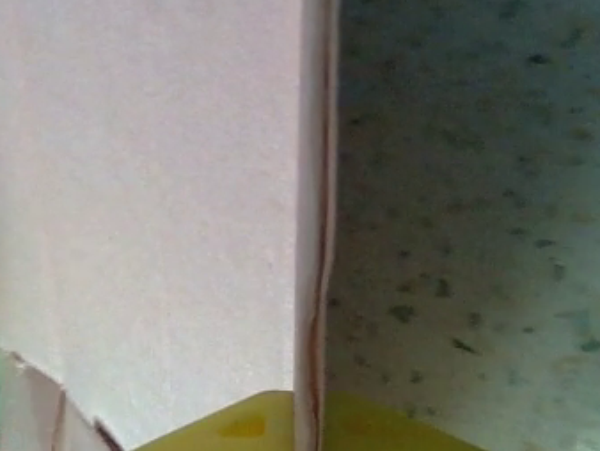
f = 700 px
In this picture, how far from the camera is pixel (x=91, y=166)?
0.164 m
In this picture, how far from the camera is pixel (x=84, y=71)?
0.156 m
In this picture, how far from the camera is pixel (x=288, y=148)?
0.125 m
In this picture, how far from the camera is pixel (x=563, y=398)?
0.109 m
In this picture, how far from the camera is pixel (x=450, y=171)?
0.111 m
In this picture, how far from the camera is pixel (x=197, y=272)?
0.148 m
